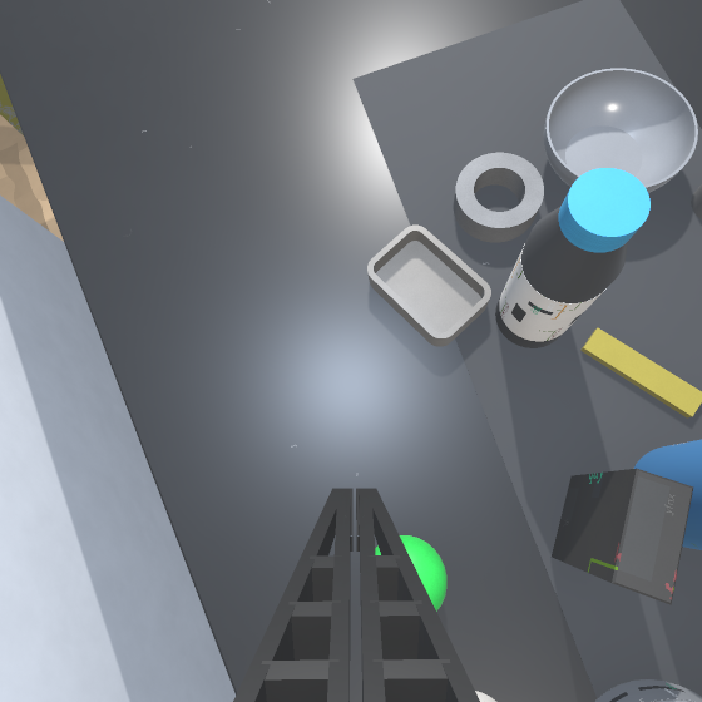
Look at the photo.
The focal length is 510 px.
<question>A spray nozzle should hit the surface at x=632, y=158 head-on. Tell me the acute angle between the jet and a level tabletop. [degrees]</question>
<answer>90</answer>
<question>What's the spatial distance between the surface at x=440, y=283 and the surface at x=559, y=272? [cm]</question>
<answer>11.0</answer>
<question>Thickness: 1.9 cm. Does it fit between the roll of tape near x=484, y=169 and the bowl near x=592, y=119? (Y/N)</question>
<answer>N</answer>
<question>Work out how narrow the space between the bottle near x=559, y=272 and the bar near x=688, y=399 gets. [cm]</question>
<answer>1.4</answer>
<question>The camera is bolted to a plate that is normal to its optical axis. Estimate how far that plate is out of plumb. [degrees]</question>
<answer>73</answer>
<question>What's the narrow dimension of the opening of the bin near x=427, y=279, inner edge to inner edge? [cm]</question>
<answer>4.0</answer>
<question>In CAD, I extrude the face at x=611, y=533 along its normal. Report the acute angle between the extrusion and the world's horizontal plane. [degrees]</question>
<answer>0</answer>
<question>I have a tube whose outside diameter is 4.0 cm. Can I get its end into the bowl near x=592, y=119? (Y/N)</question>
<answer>Y</answer>
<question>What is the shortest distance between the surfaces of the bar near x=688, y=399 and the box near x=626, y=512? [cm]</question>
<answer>6.0</answer>
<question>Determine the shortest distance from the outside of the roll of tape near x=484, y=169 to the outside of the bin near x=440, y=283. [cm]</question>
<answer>2.4</answer>
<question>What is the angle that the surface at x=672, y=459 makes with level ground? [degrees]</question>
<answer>90</answer>
